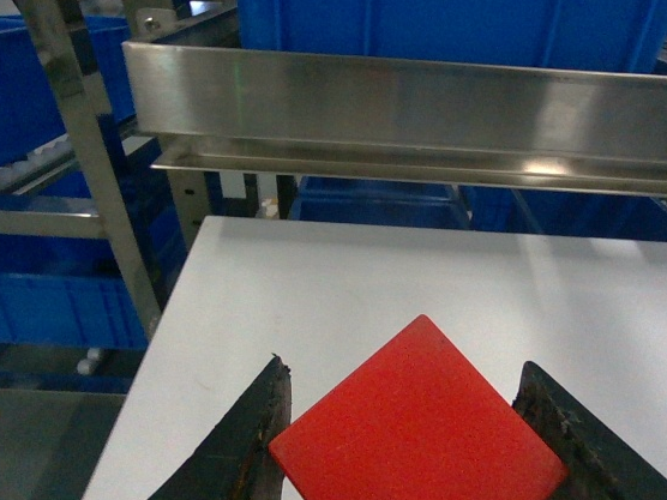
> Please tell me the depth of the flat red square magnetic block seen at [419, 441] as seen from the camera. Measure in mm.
About 76 mm
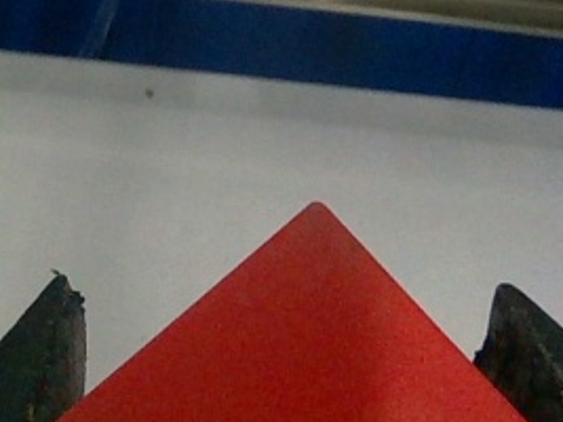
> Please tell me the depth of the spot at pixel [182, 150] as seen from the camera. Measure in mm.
About 456 mm
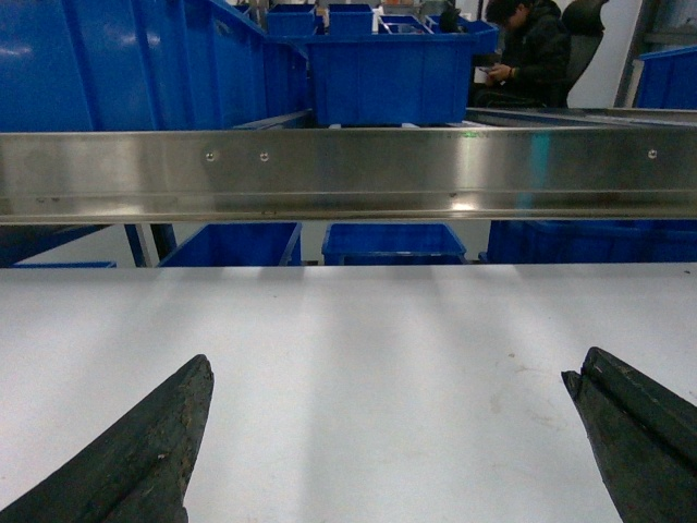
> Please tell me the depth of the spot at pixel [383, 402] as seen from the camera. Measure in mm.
About 369 mm
